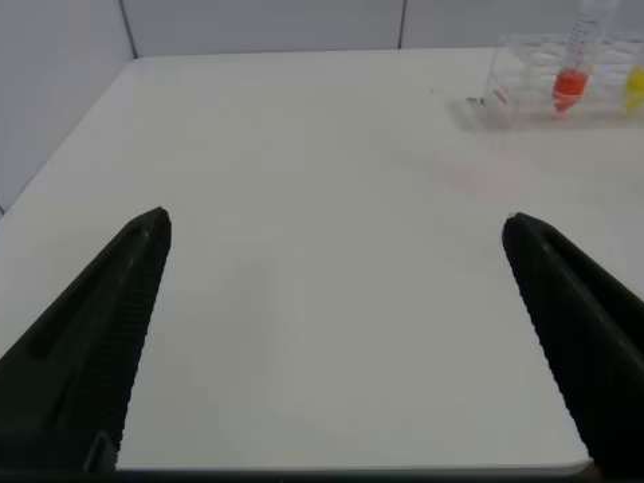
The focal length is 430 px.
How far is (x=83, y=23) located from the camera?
0.478 metres

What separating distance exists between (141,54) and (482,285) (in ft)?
1.882

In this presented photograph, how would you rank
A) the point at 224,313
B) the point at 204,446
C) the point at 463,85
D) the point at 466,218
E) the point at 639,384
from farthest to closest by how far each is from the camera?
the point at 463,85 → the point at 466,218 → the point at 224,313 → the point at 204,446 → the point at 639,384

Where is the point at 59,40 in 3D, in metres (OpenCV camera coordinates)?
(-0.274, -0.210, 0.433)

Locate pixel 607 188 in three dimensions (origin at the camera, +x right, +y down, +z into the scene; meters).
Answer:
(0.241, -0.045, 0.379)

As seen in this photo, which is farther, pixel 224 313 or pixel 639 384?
pixel 224 313

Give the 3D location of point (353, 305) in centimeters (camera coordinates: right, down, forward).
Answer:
(2.0, 4.2, 28.6)

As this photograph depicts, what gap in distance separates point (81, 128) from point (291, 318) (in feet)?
1.159

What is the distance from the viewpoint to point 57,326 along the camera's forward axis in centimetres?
7.3

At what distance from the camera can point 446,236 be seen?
33.4 centimetres

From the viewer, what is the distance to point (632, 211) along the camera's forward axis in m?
0.358

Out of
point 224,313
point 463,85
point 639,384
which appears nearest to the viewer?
point 639,384

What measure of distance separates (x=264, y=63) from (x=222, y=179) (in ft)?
0.903

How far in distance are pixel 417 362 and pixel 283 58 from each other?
0.489 metres

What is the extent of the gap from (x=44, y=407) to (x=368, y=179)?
349mm

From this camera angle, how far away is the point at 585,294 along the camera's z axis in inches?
3.39

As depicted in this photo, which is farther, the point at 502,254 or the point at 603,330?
the point at 502,254

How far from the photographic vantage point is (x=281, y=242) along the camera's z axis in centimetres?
32.9

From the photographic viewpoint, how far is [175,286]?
295mm

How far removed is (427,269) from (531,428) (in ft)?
0.385

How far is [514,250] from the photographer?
11.2 centimetres

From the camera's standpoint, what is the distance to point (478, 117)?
18.64 inches

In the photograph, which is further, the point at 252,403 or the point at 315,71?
the point at 315,71
